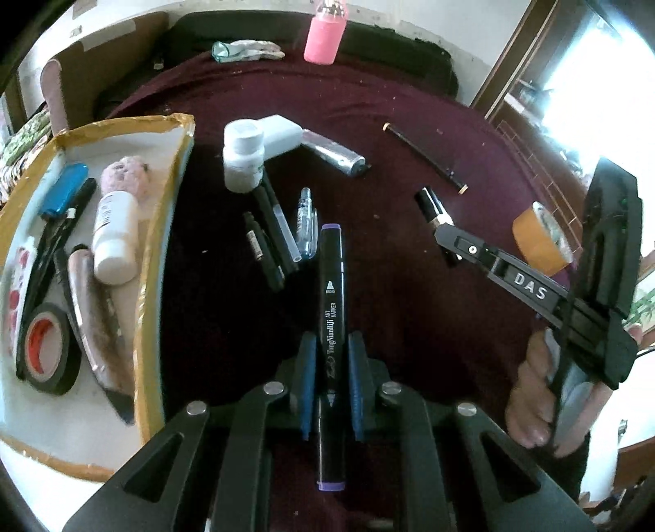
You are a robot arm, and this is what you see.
1. Find the distance between the silver tube seen at (x=336, y=153) and the camera.
23.0 cm.
2. Determine whether the tape roll seen at (x=540, y=240) is located at a distance greater than 60 cm from the camera.
No.
3. Give me the range from the camera to the cardboard tray seen at (x=160, y=262).
13.1 cm.
4. Estimate the distance between the camera and the white bottle seen at (x=242, y=157).
17.2 cm.
5. What's the depth of point (x=436, y=294) in this frame?
19.5 cm.
6. Estimate, in the real 3D scene, the distance from point (x=394, y=392) to the tape roll seen at (x=540, y=240).
31.3 cm.
7. How far does point (x=375, y=96) sit from the white bottle seen at (x=242, y=157)?
36.4 cm.
